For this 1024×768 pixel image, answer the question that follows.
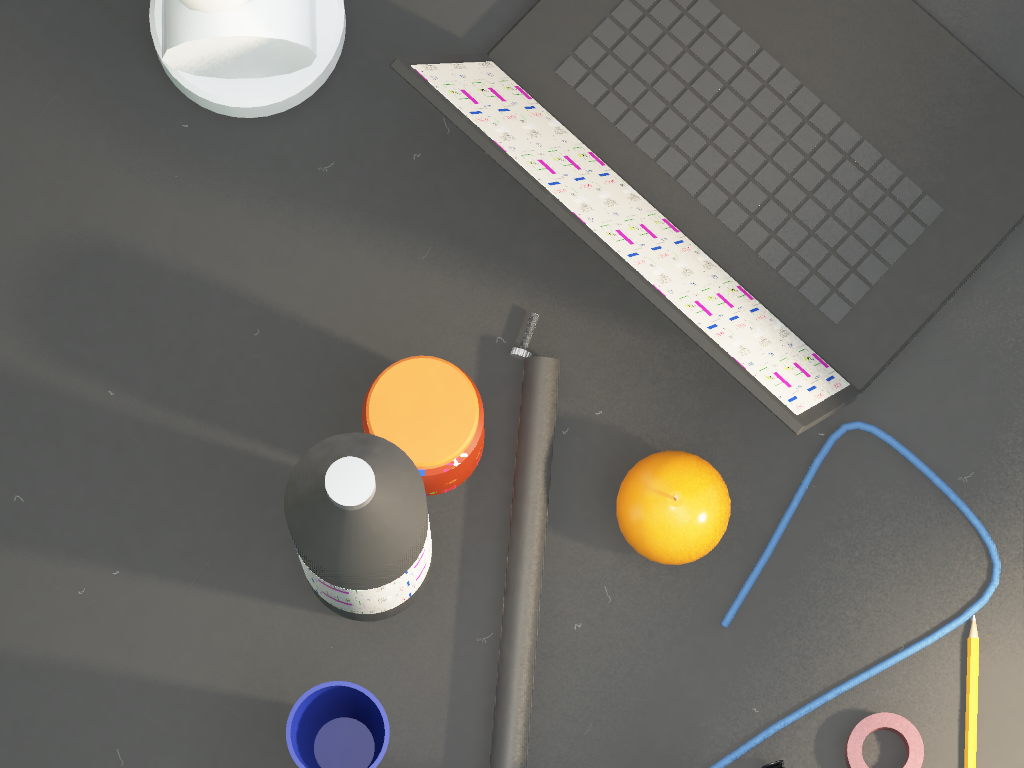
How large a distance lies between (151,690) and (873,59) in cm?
66.1

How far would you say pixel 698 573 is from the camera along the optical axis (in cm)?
248.1

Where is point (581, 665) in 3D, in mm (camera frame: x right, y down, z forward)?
(47, 190, 2468)

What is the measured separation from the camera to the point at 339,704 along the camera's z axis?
2.415 metres

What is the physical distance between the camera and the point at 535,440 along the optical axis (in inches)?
97.32

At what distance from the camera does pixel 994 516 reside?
8.166 feet

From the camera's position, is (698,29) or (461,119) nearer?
(461,119)

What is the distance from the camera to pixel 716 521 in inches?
95.61

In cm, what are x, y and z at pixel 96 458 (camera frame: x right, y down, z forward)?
(-28.4, 5.1, 249.4)

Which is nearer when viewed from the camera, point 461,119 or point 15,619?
point 461,119

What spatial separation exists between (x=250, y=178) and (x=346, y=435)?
33.5 centimetres

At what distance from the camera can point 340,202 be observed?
253.0cm

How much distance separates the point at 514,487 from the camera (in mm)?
2474

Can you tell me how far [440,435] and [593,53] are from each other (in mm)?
319

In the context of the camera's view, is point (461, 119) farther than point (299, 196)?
No

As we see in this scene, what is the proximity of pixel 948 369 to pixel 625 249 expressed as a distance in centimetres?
29.5

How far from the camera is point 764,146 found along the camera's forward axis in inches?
99.41
